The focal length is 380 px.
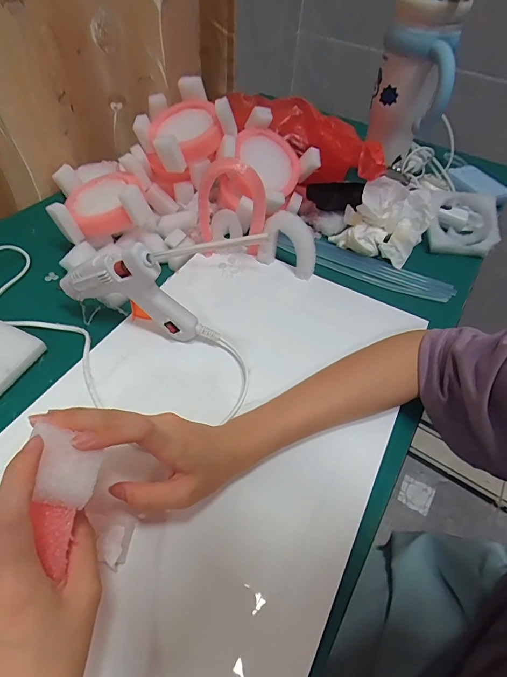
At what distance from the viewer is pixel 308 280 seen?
1.573 feet

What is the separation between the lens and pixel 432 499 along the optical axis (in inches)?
39.88

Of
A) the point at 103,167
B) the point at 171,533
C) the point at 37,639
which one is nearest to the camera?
the point at 37,639

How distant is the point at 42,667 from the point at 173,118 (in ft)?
1.845

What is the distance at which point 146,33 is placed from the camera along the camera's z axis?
2.015 feet

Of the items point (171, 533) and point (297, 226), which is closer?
point (171, 533)

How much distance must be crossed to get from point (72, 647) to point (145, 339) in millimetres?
265

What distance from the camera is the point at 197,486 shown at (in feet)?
0.862

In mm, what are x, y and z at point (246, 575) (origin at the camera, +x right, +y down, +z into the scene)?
(-5, 174, 279)

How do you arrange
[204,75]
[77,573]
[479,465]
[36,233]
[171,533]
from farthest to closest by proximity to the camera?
[204,75], [36,233], [479,465], [171,533], [77,573]

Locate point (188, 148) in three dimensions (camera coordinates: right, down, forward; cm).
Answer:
(-8.2, -23.7, 47.5)

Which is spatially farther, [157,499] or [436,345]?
[436,345]

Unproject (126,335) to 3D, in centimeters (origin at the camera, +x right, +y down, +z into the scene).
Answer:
(-13.5, -0.3, 40.3)

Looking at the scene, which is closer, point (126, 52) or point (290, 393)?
point (290, 393)

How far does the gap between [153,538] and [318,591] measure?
0.128 m

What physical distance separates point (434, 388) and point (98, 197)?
1.500 ft

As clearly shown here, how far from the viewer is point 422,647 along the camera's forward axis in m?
0.363

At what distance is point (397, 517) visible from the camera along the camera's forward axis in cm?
101.3

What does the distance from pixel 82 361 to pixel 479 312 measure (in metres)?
1.294

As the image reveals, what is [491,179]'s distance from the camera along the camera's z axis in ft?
2.104

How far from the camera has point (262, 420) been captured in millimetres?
322

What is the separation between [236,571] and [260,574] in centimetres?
1.9

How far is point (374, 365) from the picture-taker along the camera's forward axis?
345 mm
